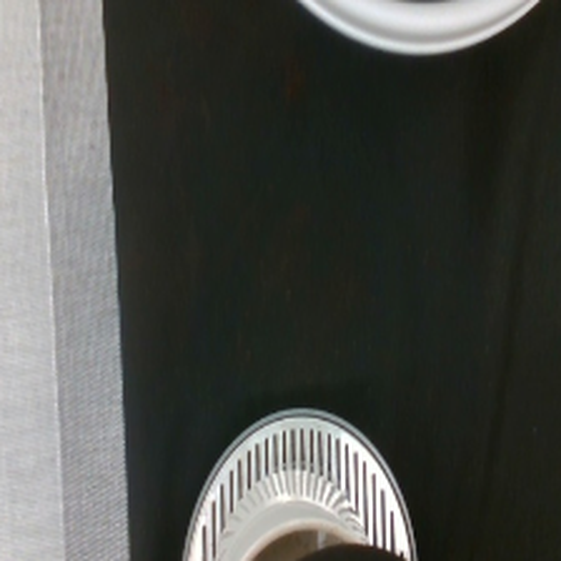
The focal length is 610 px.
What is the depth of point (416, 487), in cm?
42.0
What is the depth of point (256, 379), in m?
0.415
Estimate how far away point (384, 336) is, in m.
0.423
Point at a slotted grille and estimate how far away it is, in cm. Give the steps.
Pixel: (309, 457)
Opposite edges: (206, 485), (396, 485)
Size in pixels = 396 − 206 = 190 px
Physical size ≈ 12.2 cm
Distance = focal length × physical size ÷ size in pixels = 610 × 12.2 ÷ 190 = 39.2 cm
